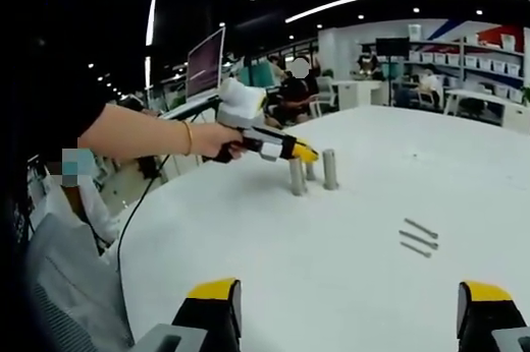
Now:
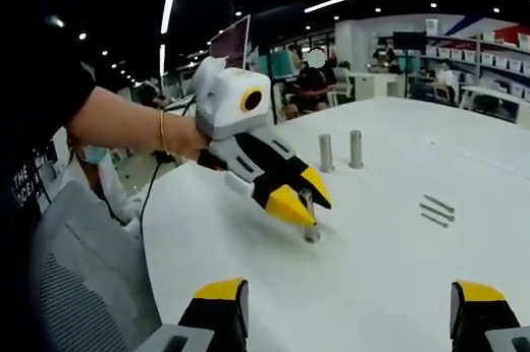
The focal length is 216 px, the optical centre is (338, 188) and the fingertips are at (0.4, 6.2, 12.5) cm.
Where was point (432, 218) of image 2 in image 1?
[412, 248]
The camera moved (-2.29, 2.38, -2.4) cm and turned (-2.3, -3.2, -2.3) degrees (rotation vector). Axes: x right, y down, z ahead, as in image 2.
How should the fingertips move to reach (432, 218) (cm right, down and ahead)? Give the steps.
Match in image 1: (412, 248)
Lens distortion: too large to triangulate
Depth by eye ≈ 25.6 cm
Right of the camera ≈ 11.9 cm
Down from the camera ≈ 3.9 cm
From the fingertips = (right, down, depth) - fingertips = (11.9, 3.9, 25.6) - (0.4, 6.2, 12.5) = (11.5, -2.3, 13.1) cm
If I closed now, would that point be between the fingertips? no
